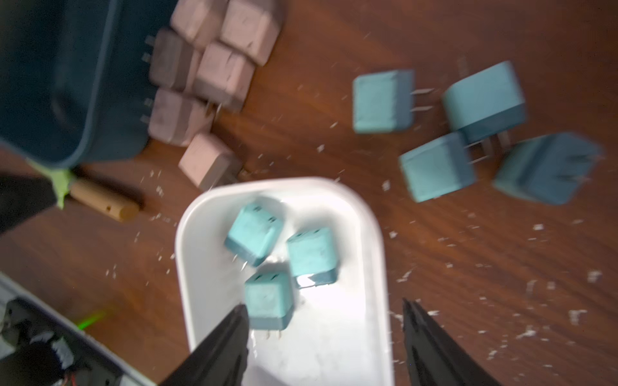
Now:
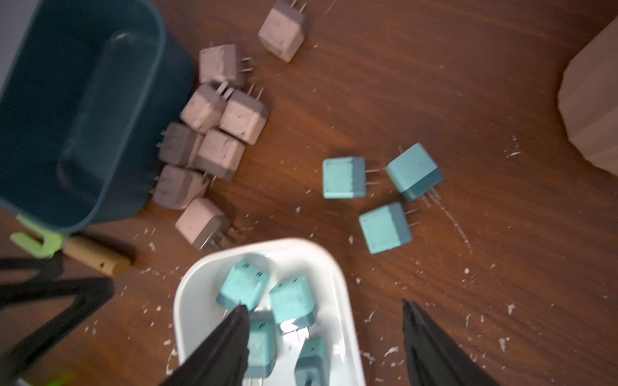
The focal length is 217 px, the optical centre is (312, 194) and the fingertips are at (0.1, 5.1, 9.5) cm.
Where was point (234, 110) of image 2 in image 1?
[237, 13]
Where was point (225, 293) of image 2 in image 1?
[234, 237]
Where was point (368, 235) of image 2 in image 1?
[412, 178]
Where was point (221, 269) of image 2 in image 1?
[228, 210]
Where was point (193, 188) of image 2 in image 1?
[195, 120]
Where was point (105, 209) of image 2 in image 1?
[101, 142]
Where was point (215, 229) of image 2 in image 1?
[222, 169]
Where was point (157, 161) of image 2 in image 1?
[149, 84]
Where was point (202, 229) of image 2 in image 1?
[209, 170]
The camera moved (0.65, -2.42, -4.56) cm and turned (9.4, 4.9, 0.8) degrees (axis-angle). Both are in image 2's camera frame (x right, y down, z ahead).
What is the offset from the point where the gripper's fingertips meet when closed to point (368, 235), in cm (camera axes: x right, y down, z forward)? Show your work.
Same point in image 1: (412, 178)
Lens distortion: small, but non-square pixels can throw off triangulation
Estimated depth ≈ 22.8 cm
Right of the camera ≈ 5.8 cm
Down from the camera ≈ 4.1 cm
Offset = (right, down, depth) - fingertips = (5.8, 4.1, 22.8) - (0.1, 5.1, 9.5) = (5.7, -1.0, 13.3) cm
Would closing now pinch that exact spot? no
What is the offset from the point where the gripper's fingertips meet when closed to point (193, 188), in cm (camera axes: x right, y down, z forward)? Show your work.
Same point in image 1: (195, 120)
Lens distortion: small, but non-square pixels can throw off triangulation
Estimated depth ≈ 25.2 cm
Right of the camera = (x - centre x) * depth / focal length = (193 - 312) * 25.2 / 217 = -13.8 cm
Down from the camera = (y - centre y) * depth / focal length = (188 - 194) * 25.2 / 217 = -0.7 cm
Offset = (right, down, depth) - fingertips = (-13.8, -0.7, 25.2) - (0.1, 5.1, 9.5) = (-13.9, -5.8, 15.7) cm
Would closing now pinch that exact spot? no
